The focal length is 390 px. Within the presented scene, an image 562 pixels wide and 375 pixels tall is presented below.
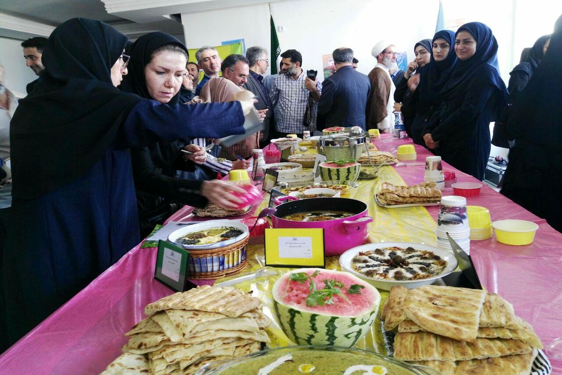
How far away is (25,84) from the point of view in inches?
434

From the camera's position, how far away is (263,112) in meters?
2.01

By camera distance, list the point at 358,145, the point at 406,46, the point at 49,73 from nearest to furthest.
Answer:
1. the point at 49,73
2. the point at 358,145
3. the point at 406,46

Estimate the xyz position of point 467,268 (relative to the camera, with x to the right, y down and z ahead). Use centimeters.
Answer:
(44, 19, 93)

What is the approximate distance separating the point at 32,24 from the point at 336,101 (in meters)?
9.11

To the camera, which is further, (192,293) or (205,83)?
(205,83)

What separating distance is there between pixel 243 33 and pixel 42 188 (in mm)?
8041

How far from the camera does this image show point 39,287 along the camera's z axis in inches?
58.2

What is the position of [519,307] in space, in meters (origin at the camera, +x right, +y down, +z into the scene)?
(0.59, 0.29, 0.96)

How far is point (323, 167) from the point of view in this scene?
6.99 ft

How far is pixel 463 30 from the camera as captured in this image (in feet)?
11.3

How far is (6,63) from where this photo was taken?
10.1 meters

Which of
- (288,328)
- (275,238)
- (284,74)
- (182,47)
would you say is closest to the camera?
(288,328)

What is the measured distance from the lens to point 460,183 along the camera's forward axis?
2053 mm

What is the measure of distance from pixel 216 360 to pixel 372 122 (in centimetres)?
593

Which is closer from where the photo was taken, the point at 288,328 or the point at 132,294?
the point at 288,328

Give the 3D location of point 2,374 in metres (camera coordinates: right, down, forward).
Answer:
(-0.60, 0.40, 0.84)

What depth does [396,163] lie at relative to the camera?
2.87 metres

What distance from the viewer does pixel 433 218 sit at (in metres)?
1.67

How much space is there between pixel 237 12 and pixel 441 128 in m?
6.51

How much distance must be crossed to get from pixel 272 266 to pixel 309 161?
5.85 feet

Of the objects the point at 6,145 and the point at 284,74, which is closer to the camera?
the point at 6,145

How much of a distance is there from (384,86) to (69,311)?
573cm
